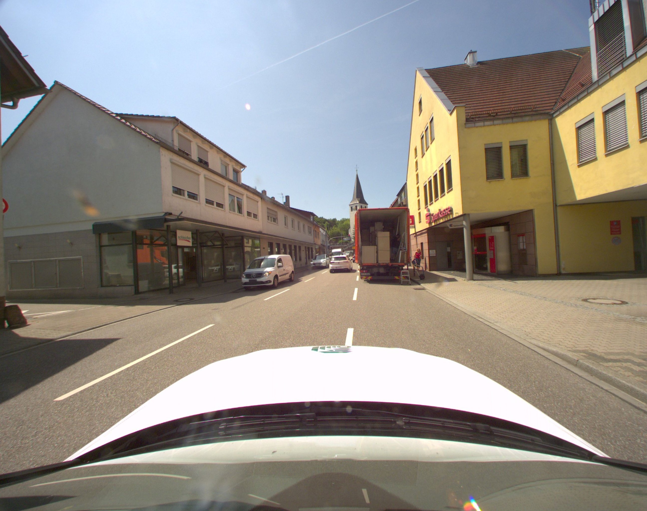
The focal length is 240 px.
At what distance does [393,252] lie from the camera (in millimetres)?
14924

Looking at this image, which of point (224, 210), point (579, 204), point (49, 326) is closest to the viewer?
point (49, 326)

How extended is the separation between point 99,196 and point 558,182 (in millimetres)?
21289

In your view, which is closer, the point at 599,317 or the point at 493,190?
the point at 599,317

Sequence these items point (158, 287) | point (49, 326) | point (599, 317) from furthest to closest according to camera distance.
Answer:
point (158, 287), point (49, 326), point (599, 317)

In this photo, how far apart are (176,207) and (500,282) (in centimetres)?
1520

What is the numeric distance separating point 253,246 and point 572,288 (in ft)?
64.4

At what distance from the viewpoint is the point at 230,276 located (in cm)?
1860

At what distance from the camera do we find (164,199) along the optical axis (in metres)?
11.2

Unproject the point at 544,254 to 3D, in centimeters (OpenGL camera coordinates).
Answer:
(963, -3, -1079)

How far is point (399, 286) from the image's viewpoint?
37.5 feet

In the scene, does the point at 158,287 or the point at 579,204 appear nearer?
the point at 579,204

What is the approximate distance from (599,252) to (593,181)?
138 inches

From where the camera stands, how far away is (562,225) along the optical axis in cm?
1071

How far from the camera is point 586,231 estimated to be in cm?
1060

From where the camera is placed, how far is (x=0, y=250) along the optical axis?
6.29 m

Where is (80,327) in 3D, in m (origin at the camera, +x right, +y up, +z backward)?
(-6.42, -1.88, -6.29)

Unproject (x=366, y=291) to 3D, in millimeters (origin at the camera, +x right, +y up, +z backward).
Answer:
(1582, -1534, -10055)

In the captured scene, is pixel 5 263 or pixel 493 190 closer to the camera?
pixel 5 263

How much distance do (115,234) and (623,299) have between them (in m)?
21.7

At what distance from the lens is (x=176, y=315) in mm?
7150

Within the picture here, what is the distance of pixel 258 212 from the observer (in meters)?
20.5

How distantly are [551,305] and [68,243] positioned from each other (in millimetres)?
19758
